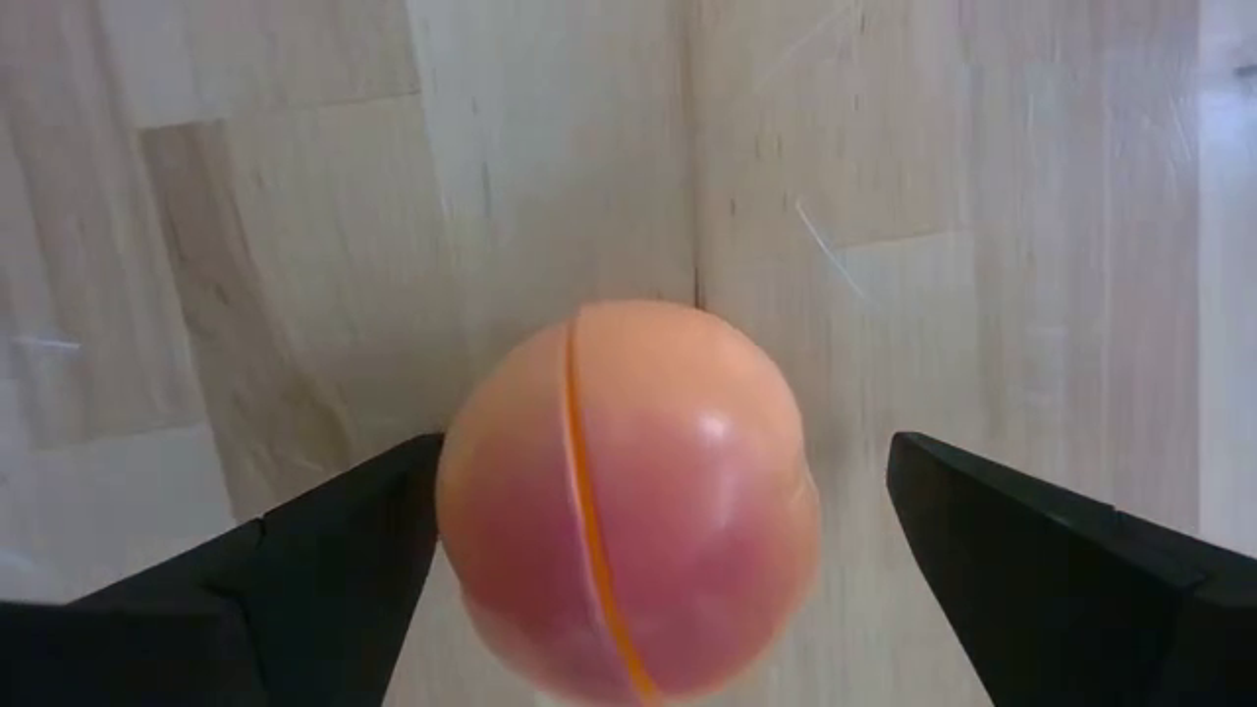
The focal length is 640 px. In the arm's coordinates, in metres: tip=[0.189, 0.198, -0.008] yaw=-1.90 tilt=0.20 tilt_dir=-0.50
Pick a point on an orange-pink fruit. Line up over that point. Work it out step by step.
Orange-pink fruit: pixel (631, 509)
Spot straight below the gripper: (689, 462)
Error right in the image ≈ -0.010 m
Error up in the image ≈ 0.005 m, ignoring height (the point only appears below the landing spot because of the viewpoint)
Image right, in the arm's axes = (cos(yaw), sin(yaw)) = (cos(-1.90), sin(-1.90)) = (-0.323, -0.946)
Image up, in the arm's axes = (-sin(yaw), cos(yaw)) = (0.946, -0.323)
Move = error right · image right + error up · image up = -0.010 · (-0.323, -0.946) + 0.005 · (0.946, -0.323) = (0.008, 0.008) m
Target = tip + move = (0.189, 0.198) + (0.008, 0.008) = (0.197, 0.206) m
Length of the move = √(0.008² + 0.008²) = 0.011 m
Lined up before the move (within 0.02 m)? 0.011 < 0.02, so yes
